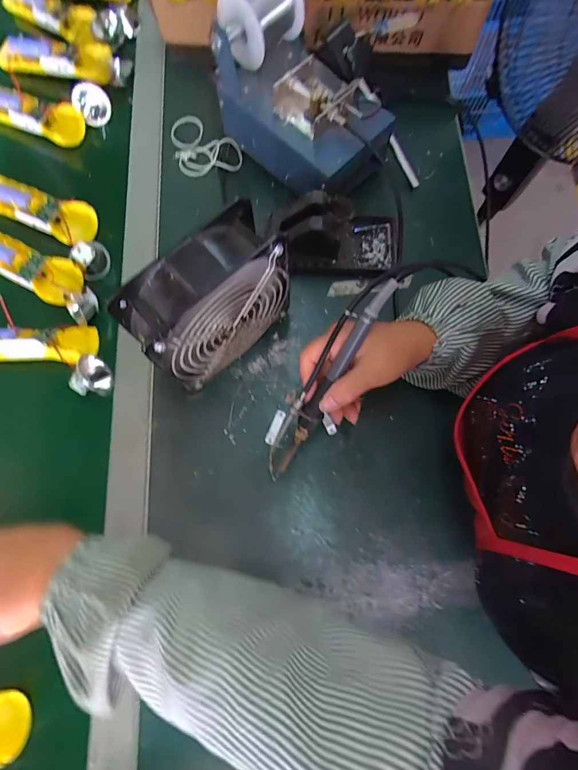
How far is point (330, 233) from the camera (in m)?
0.392
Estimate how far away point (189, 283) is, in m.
0.330
